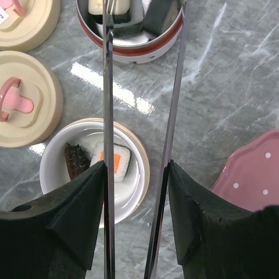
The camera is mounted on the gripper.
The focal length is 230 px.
(1) Estimate the distance between the fingertips and the steel lunch box tier at x=129, y=49. Measure in metres.
Solution: 0.134
(2) By how much, and which way, is the white tier at x=50, y=160 off to the side of the gripper, in metres?
Solution: 0.094 to the left
(3) Looking at this photo, what's the depth of the white tier at x=50, y=160, in metres?
Solution: 0.238
